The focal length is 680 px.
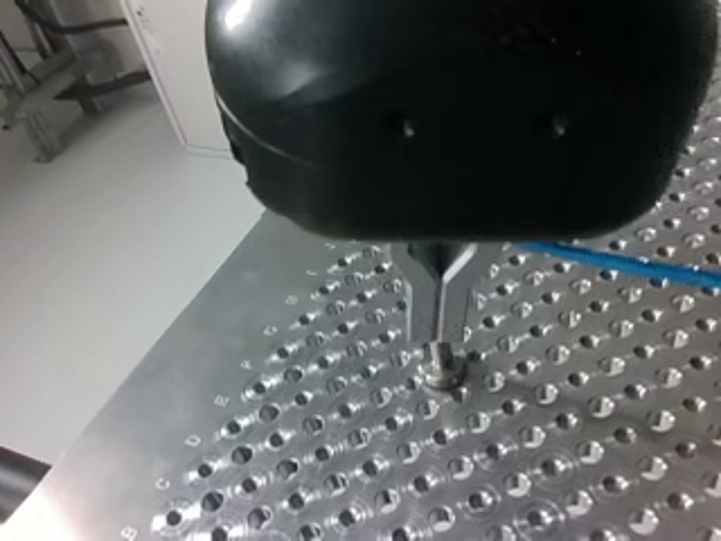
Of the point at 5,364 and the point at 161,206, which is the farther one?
the point at 161,206

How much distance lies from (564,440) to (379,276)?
118 mm

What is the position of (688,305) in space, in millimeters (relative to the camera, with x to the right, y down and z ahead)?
(135, 14, 278)

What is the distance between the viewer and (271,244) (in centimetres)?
35.4

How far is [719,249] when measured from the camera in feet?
0.967

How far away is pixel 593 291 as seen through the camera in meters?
0.290

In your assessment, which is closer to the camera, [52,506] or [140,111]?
[52,506]

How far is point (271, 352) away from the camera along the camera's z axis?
0.974ft

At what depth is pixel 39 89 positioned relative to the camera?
1.819 meters

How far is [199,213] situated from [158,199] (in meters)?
0.133

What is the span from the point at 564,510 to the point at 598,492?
13 millimetres

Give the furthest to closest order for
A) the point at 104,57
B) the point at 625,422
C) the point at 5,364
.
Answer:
1. the point at 104,57
2. the point at 5,364
3. the point at 625,422

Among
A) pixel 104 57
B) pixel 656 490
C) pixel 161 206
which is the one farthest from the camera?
pixel 104 57

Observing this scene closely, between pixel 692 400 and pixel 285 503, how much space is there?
0.495 feet

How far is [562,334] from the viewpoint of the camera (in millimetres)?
276

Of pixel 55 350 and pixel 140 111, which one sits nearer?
pixel 55 350

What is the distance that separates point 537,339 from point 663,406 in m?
0.054

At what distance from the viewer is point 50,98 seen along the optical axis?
1849mm

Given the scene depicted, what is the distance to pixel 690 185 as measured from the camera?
329 mm

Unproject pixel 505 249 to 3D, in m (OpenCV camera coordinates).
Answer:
(0.068, -0.010, 0.318)

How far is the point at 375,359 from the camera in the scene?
0.283 meters

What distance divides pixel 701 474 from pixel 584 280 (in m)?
0.098

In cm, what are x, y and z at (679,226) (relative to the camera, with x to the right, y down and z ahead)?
(14.6, -2.0, 31.0)
